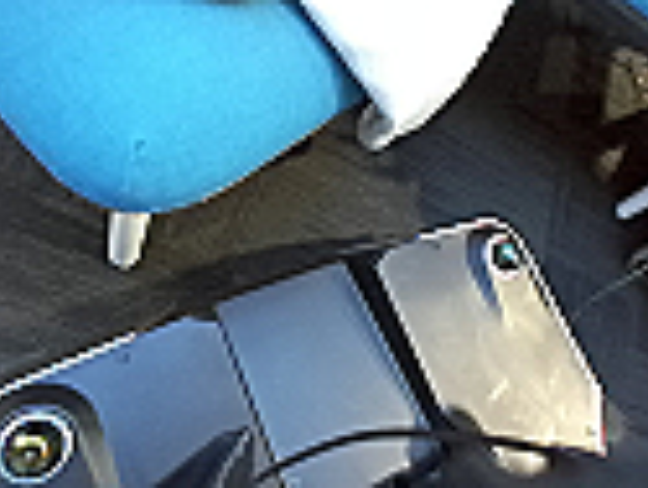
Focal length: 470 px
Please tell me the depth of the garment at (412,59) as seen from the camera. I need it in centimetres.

36.6 cm

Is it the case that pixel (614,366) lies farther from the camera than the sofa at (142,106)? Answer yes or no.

yes

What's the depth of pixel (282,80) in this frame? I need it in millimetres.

342 mm

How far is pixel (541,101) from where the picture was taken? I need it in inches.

44.6 in

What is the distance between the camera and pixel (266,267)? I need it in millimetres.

762 mm

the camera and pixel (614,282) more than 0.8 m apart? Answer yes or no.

yes

